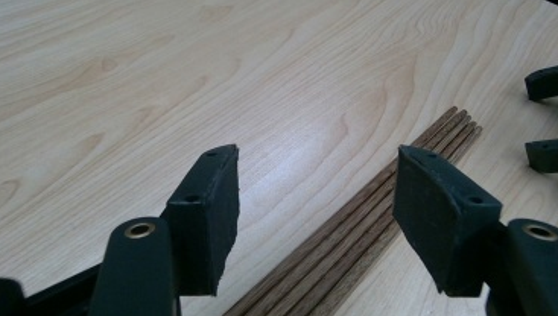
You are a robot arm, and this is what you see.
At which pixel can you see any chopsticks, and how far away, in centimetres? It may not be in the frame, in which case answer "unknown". x=342, y=236, 18.0 cm
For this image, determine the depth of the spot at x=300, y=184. 20.3 cm.
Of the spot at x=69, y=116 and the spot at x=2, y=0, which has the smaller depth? The spot at x=69, y=116.
